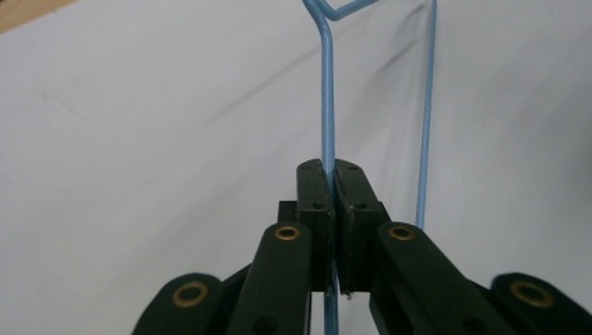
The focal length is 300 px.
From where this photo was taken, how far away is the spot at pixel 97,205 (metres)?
Looks like 0.187 m.
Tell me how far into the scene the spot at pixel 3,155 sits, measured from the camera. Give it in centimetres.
Around 20.5 cm.
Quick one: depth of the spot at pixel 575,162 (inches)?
It's about 7.8 in away.
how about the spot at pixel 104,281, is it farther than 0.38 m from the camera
No
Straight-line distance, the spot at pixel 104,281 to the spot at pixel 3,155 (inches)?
Approximately 4.9 in.
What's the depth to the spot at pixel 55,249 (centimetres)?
Somewhere near 17.4 cm.
